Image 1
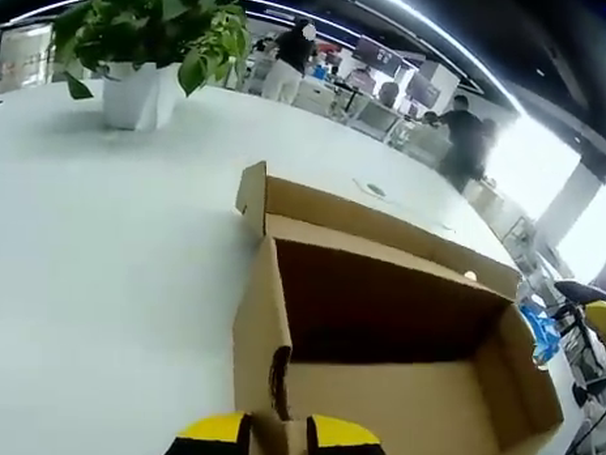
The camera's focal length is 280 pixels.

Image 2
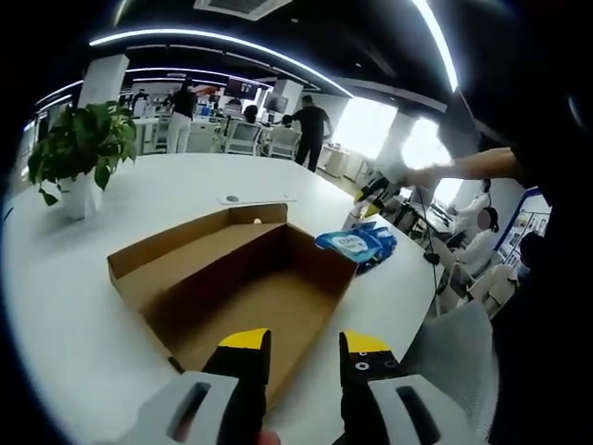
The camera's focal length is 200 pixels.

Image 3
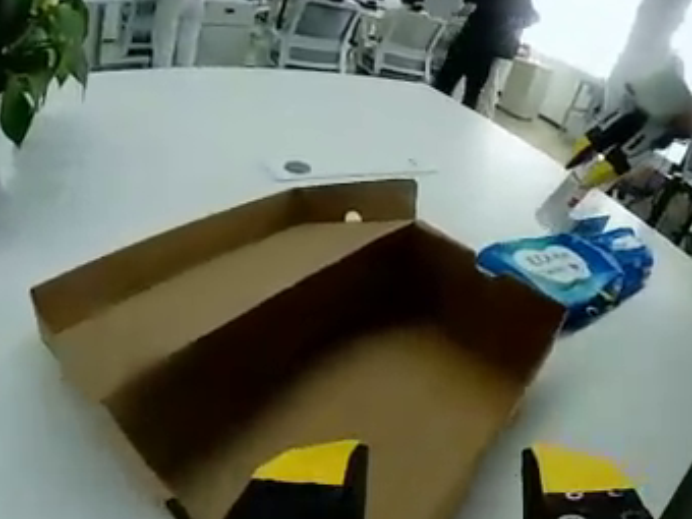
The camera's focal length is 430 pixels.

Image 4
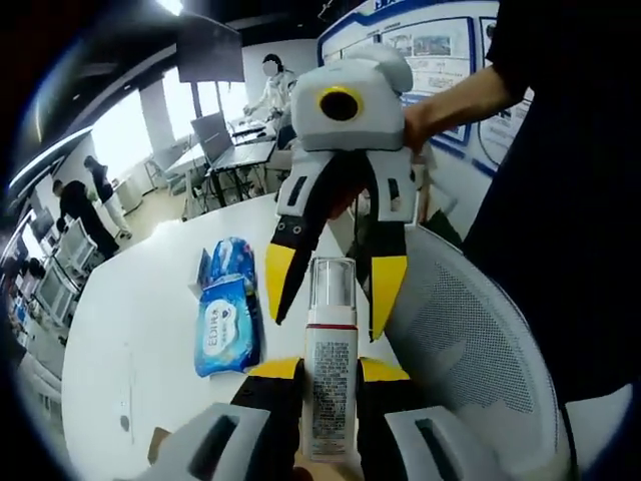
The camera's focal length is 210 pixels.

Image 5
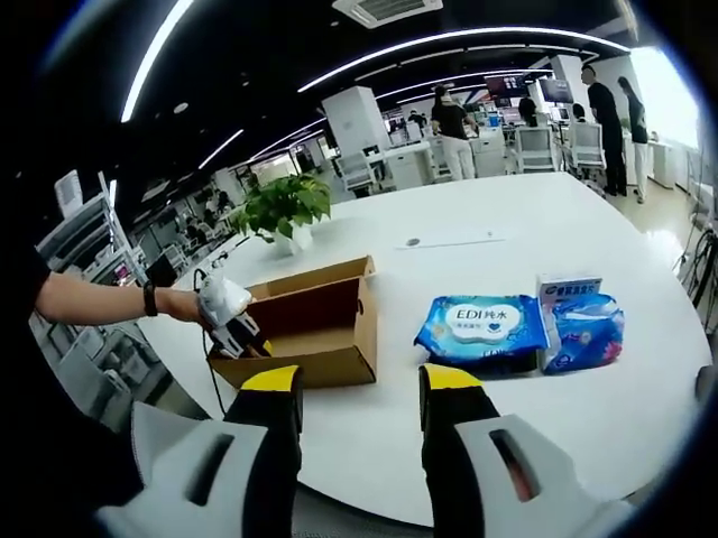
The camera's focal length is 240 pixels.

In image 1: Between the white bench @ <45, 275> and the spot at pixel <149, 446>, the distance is 16.2 centimeters.
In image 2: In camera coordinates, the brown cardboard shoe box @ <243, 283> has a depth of 32.1 centimeters.
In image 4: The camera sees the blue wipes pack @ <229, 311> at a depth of 33.5 centimeters.
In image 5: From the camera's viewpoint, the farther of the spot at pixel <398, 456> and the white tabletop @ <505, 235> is the white tabletop @ <505, 235>.
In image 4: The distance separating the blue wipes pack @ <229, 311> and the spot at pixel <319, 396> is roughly 30.3 centimeters.
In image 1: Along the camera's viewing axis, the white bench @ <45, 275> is 14.9 centimeters out.
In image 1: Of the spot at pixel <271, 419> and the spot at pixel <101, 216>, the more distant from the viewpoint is the spot at pixel <101, 216>.
